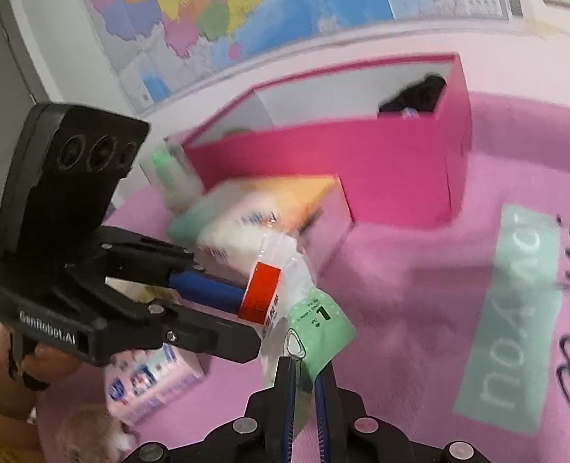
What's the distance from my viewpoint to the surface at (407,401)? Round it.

12 cm

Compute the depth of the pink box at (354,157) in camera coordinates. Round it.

21 cm

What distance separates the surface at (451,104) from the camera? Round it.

19 cm

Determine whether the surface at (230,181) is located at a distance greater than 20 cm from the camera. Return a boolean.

true

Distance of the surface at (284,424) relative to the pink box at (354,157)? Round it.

18 cm

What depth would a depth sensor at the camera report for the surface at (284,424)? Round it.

7 cm

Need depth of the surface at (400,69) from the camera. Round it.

29 cm

